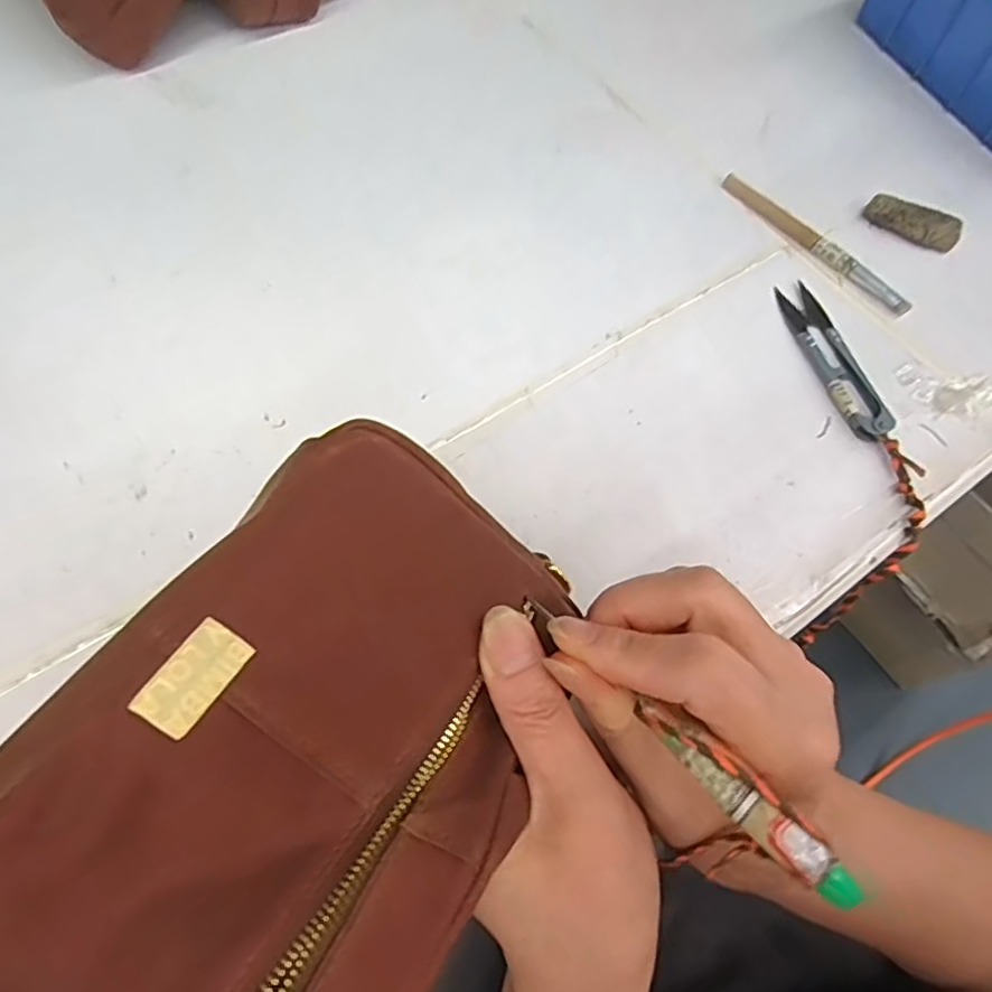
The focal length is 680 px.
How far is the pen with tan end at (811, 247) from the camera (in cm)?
38.4
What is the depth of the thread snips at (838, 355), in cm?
35.2
